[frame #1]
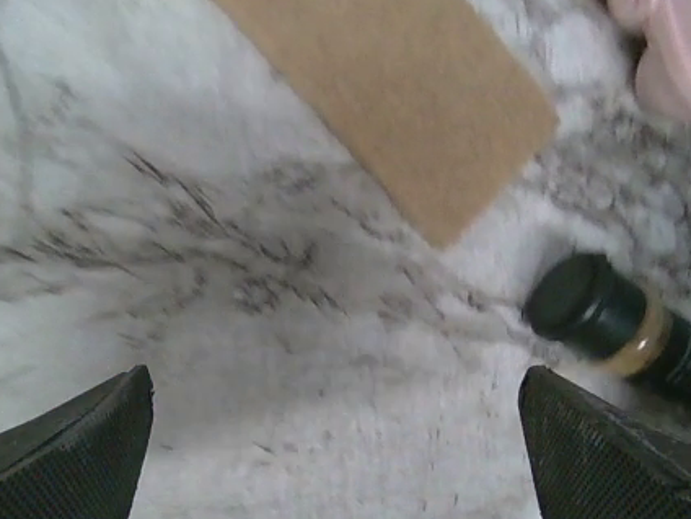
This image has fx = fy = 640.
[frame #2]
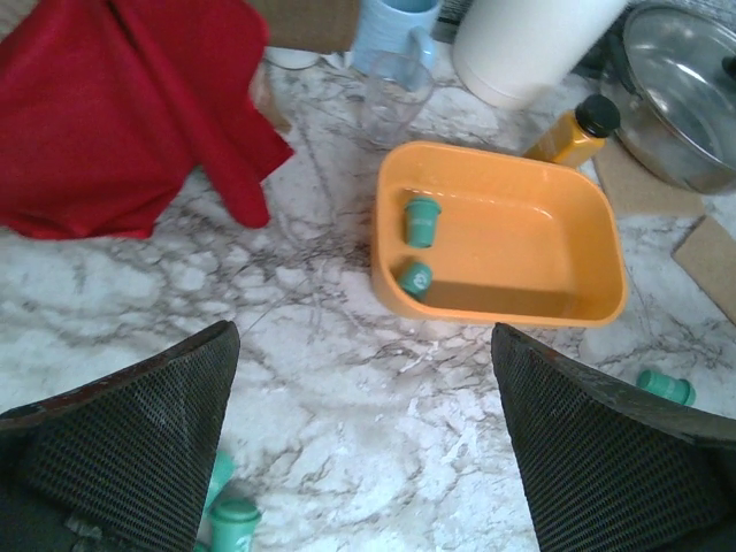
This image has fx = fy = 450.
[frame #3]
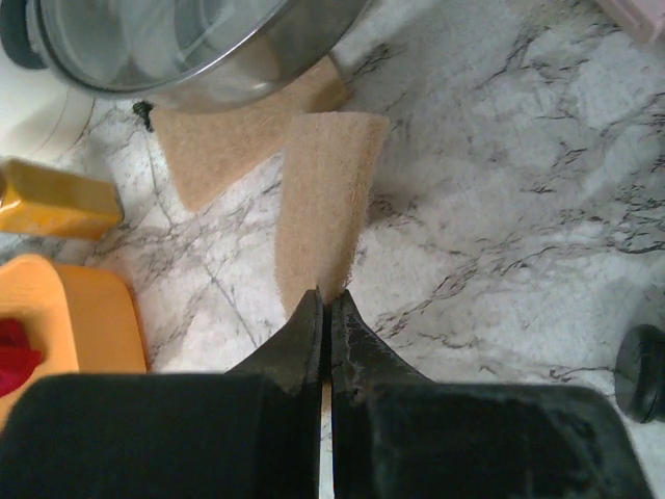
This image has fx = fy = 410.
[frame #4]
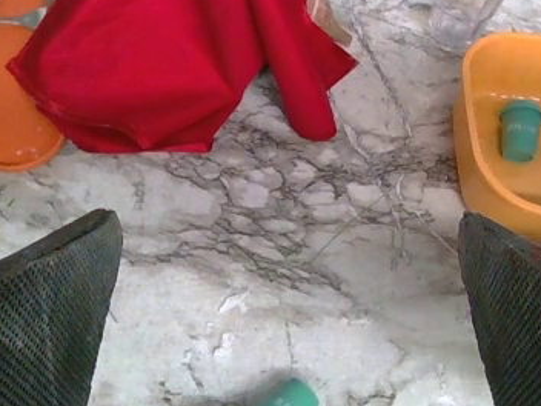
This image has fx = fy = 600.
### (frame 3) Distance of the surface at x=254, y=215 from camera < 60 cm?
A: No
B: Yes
B

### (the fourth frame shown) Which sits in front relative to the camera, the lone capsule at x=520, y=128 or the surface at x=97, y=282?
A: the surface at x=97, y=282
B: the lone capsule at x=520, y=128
A

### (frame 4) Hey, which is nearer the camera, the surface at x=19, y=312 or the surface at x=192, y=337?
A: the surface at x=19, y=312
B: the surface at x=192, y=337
A

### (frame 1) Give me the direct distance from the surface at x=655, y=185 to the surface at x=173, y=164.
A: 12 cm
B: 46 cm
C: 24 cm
C

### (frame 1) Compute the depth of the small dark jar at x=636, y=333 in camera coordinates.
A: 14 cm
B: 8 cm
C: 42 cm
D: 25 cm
D

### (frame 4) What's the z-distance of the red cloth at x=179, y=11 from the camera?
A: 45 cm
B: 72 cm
A

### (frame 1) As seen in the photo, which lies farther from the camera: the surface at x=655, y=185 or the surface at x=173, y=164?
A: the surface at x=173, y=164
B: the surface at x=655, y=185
B

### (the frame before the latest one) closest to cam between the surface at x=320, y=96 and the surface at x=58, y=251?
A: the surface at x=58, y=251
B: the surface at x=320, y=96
B

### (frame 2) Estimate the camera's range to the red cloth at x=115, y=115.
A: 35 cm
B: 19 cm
A

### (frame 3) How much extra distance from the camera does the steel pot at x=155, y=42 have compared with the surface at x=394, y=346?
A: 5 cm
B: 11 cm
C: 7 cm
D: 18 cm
C

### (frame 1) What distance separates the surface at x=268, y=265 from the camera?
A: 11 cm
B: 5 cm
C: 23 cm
C

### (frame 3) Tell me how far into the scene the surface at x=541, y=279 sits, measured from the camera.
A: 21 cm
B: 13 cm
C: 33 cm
A

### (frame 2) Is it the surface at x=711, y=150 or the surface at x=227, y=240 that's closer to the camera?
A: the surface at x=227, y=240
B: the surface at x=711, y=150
A

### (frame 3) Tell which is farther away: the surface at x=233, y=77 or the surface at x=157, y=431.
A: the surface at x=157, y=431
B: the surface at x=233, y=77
B

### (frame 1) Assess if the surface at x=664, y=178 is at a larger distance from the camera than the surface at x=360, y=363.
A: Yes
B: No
A

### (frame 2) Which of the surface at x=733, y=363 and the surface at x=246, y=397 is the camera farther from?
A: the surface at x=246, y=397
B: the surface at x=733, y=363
B

